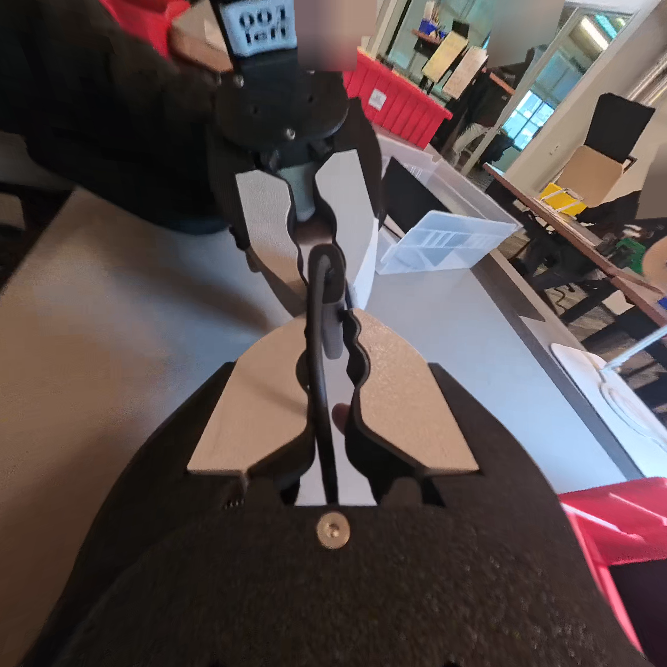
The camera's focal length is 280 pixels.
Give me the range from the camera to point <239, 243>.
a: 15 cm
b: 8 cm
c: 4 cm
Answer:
a
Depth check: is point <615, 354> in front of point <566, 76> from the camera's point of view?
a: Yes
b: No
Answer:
a
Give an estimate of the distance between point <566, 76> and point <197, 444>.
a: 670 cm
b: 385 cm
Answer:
a
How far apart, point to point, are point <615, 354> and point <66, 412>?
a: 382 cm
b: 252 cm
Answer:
a
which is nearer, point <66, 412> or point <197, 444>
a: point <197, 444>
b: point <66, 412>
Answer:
a
